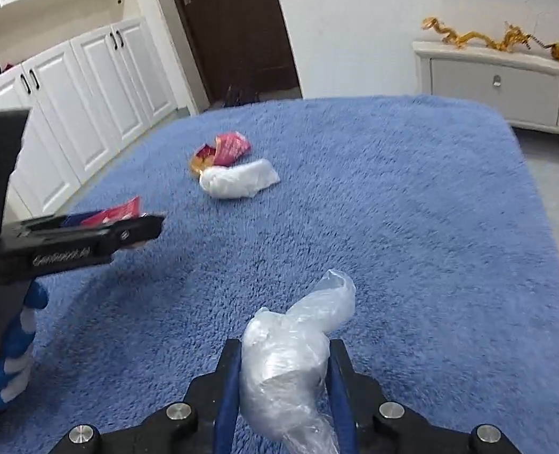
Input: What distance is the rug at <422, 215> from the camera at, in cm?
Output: Close to 23.4cm.
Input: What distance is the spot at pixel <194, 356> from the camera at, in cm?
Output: Around 18.5cm.
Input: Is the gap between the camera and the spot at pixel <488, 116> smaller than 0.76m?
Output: yes
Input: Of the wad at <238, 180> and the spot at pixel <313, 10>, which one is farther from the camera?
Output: the spot at pixel <313, 10>
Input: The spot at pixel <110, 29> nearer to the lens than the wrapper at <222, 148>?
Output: no
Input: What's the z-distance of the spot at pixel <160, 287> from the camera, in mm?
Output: Its depth is about 243mm.
